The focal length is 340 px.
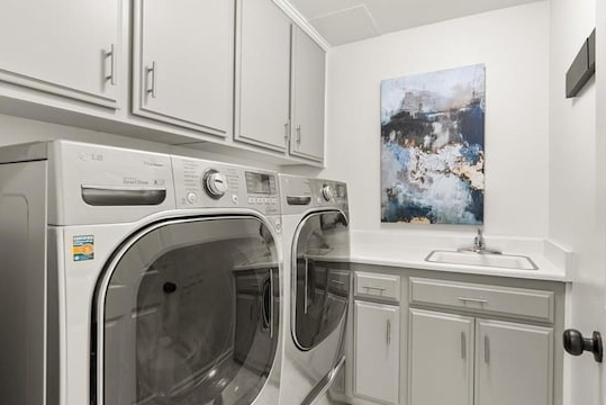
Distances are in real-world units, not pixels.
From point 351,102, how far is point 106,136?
5.38ft

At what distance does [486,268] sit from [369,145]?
1180mm

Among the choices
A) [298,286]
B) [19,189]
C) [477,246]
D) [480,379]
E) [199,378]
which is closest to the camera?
[19,189]

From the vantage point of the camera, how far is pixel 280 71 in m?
2.01

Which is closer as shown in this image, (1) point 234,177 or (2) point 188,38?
(1) point 234,177

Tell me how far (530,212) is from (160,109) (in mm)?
2053

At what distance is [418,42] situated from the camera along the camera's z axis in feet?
7.43

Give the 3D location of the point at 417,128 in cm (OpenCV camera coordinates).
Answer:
(77, -49, 222)

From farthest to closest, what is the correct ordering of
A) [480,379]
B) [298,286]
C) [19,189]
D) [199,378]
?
[480,379] > [298,286] > [199,378] > [19,189]

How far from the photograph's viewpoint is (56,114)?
1.16 m

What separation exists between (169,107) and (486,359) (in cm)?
182

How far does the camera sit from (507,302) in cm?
155

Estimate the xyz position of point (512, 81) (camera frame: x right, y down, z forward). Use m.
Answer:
(1.29, -0.74, 2.02)

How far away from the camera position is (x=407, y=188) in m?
2.26

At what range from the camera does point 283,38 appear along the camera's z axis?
6.67 feet

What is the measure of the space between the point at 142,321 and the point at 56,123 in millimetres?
972

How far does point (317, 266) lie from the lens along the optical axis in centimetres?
143

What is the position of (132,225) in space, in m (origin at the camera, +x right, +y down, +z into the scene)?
(-0.34, 0.05, 0.70)

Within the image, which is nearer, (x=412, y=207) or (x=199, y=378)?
(x=199, y=378)

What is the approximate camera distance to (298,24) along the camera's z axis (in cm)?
218

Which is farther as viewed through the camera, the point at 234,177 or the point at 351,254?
the point at 351,254

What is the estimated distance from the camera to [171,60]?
4.36 ft

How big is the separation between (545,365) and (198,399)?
1514 millimetres
